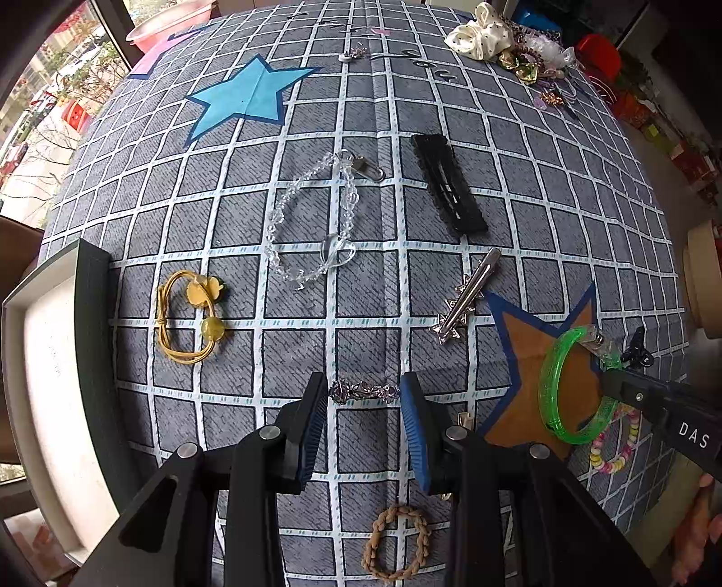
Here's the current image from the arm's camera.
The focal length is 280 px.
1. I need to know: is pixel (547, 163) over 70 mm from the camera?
yes
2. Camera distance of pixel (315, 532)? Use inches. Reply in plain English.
The range from the camera to pixel (315, 532) is 4.9 in.
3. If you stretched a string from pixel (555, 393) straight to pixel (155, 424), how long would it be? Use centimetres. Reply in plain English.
The direct distance between pixel (555, 393) and pixel (155, 424) works out to 24.9 cm.
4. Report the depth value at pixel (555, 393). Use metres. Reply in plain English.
In this image, the depth of pixel (555, 393) is roughly 0.134 m.
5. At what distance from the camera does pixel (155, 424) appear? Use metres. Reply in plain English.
Pixel (155, 424) appears at a camera distance of 0.130 m.
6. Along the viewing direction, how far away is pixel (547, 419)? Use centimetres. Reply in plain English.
The distance from the camera to pixel (547, 419) is 13.7 cm.
